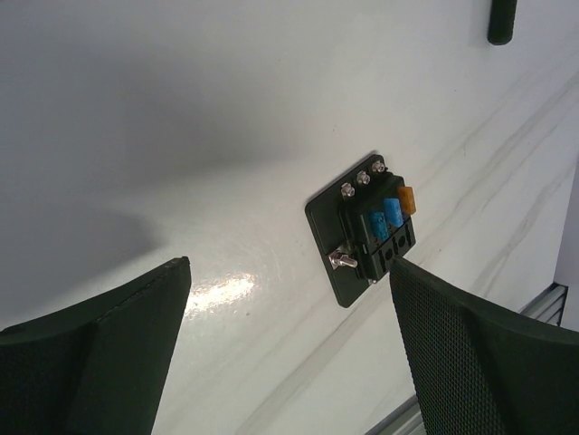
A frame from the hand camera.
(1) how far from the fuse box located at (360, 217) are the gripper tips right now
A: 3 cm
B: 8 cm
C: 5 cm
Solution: B
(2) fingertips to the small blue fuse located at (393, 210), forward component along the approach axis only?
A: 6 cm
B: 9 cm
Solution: A
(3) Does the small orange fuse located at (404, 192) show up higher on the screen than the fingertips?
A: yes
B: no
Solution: A
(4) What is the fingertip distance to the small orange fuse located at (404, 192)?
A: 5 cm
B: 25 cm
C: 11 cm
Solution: C
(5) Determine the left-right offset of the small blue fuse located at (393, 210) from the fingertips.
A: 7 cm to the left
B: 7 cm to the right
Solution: B
